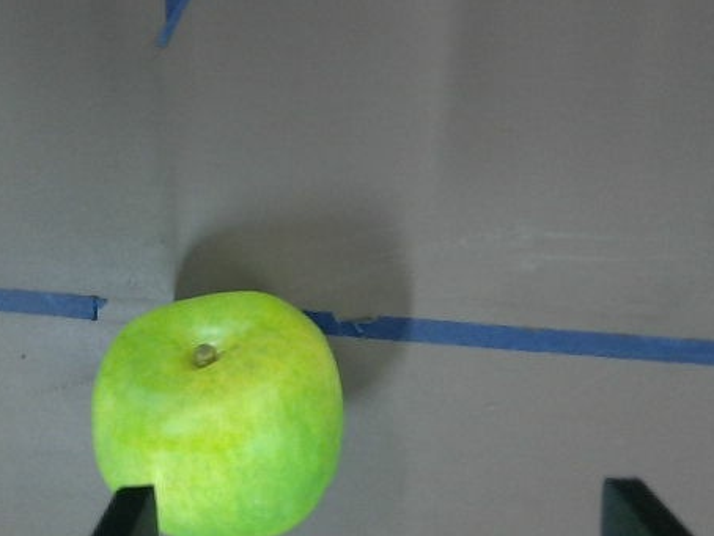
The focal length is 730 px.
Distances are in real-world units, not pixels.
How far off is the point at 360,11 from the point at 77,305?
153 millimetres

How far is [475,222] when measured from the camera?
0.254 meters

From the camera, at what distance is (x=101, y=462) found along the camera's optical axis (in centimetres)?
22.4

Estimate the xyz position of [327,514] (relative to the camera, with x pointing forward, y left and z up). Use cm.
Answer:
(30.6, 1.2, -10.2)

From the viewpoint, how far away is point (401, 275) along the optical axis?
0.264 meters

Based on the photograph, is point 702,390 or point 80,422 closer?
point 702,390

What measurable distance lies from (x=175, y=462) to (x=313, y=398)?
44mm

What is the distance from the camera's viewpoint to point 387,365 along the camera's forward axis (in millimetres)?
278

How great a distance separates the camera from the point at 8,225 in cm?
26.7

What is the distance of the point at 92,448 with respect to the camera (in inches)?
11.88

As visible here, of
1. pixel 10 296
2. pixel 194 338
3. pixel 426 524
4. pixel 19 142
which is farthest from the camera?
pixel 426 524

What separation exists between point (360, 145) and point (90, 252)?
109mm

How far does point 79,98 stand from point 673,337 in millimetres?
224

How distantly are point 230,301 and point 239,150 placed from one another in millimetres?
52

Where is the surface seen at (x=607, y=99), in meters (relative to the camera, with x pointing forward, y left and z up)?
(0.236, -0.080, 0.054)

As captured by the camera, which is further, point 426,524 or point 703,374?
point 426,524

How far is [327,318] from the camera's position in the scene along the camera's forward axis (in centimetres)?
27.2

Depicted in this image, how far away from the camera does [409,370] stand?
0.912 feet

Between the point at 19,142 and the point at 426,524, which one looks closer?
the point at 19,142

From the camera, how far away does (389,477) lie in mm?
296

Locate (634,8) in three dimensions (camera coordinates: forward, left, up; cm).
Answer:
(22.5, -8.5, 8.0)

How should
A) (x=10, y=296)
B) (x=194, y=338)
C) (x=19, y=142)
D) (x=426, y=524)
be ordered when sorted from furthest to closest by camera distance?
1. (x=426, y=524)
2. (x=10, y=296)
3. (x=19, y=142)
4. (x=194, y=338)

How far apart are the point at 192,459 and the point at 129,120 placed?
0.118 metres
